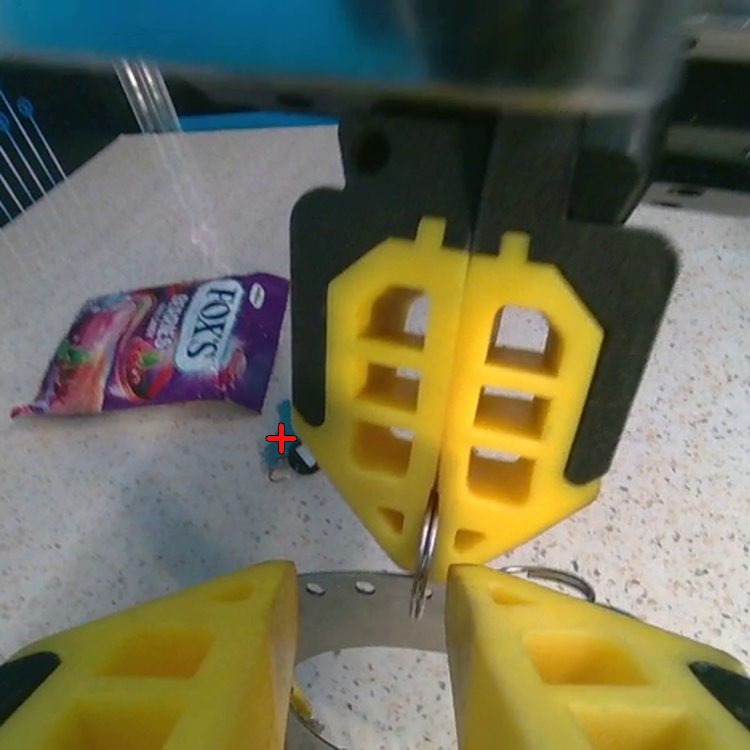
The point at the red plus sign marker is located 26.4 centimetres from the end effector's fingertips.
